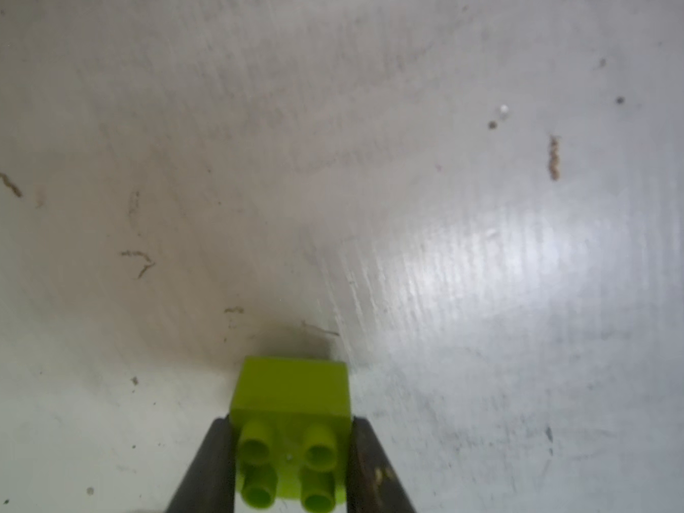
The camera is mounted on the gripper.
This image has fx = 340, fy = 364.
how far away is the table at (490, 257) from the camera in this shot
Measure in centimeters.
About 10.2 cm from the camera.
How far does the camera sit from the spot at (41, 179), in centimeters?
Maybe 8.3 cm.
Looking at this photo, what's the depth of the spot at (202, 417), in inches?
It's about 4.6 in away.
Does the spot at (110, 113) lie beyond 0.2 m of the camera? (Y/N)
N.
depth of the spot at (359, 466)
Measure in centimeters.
The spot at (359, 466) sits about 7.9 cm away.
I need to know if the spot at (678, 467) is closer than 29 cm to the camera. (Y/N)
Y.
